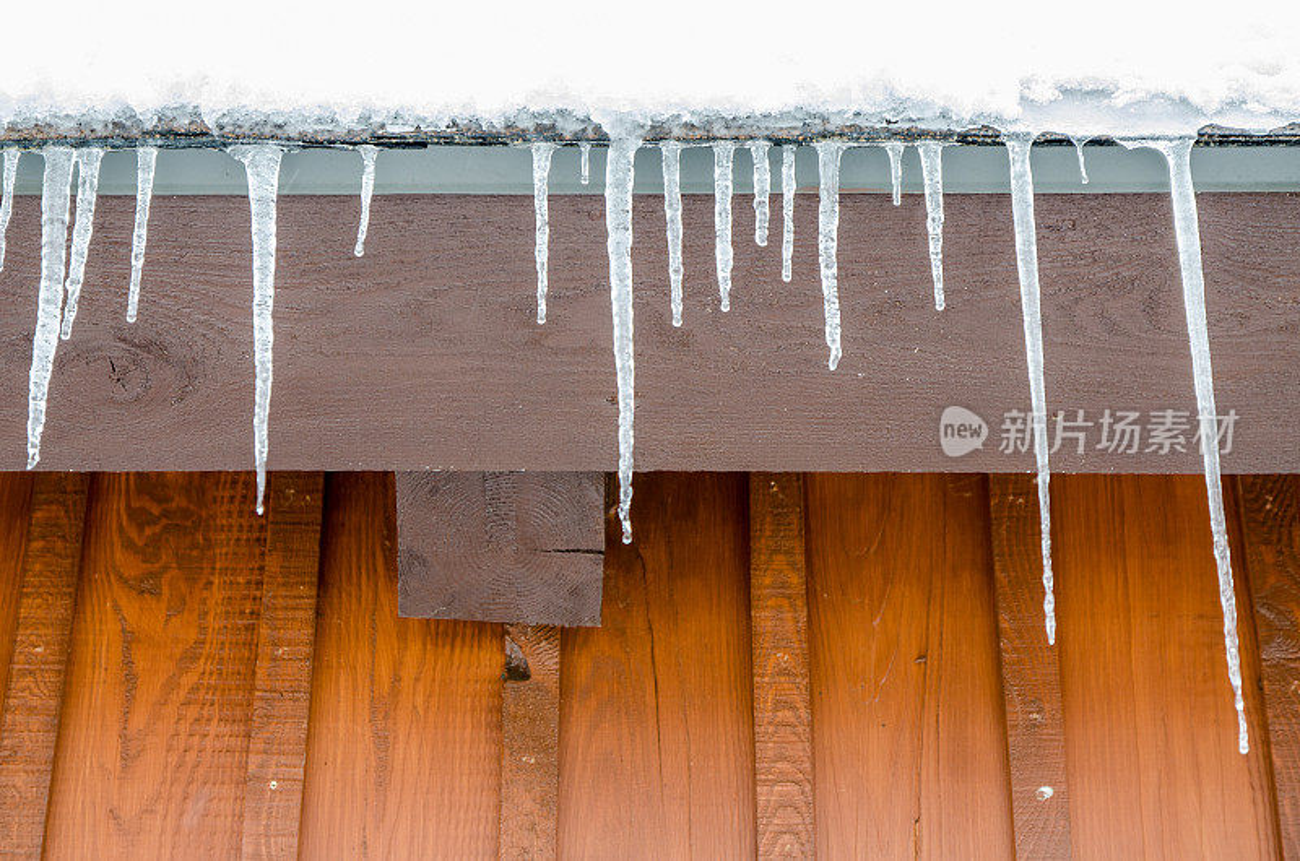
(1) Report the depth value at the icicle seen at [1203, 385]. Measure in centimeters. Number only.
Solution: 74.1
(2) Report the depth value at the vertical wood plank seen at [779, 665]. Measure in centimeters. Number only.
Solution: 93.9
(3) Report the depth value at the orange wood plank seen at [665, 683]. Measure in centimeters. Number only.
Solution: 96.3
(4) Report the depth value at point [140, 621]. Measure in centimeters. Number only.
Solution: 96.5
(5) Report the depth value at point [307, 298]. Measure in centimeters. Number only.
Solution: 75.6
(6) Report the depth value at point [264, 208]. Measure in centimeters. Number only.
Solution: 73.5
